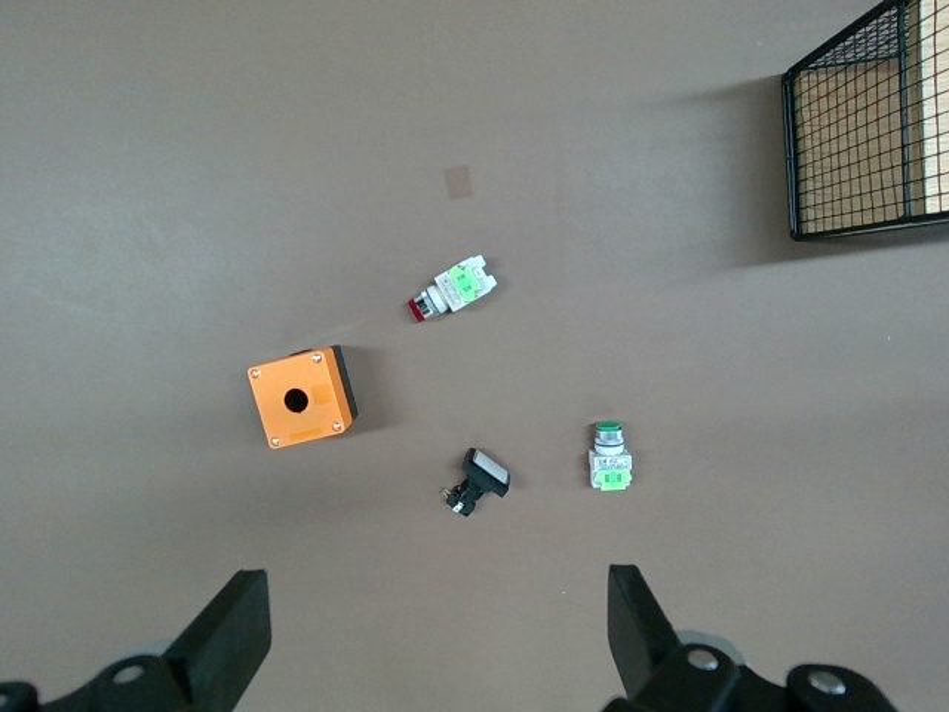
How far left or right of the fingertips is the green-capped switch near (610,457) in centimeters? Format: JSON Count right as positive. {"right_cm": 13.7}
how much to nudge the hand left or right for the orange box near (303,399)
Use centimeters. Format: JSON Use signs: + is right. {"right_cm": -14.9}
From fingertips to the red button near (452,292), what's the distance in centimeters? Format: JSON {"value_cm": 39.5}
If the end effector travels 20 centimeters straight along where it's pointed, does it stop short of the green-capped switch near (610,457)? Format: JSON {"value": true}
